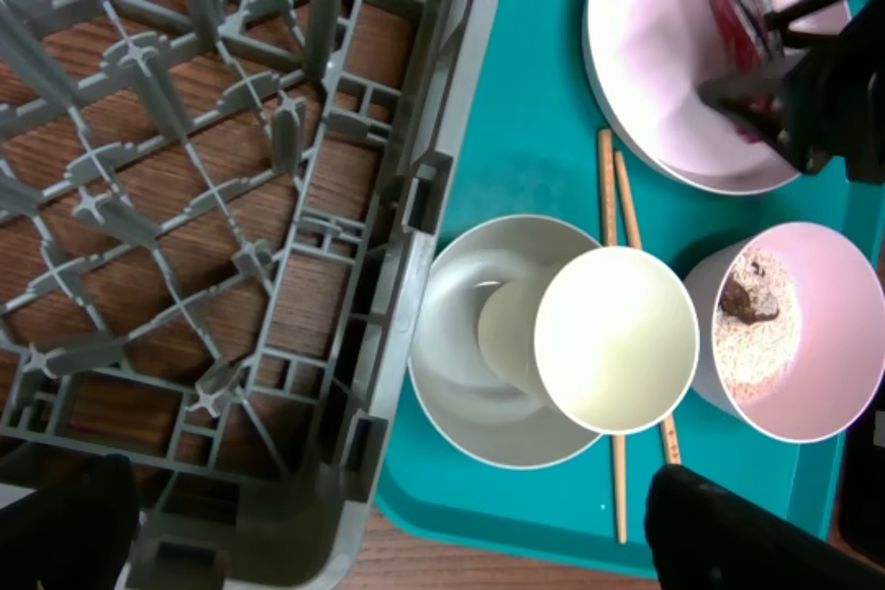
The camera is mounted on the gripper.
Input: How far are the fingers' ends from the wooden chopstick at pixel [672, 449], in inches? Number only.
Output: 11.1
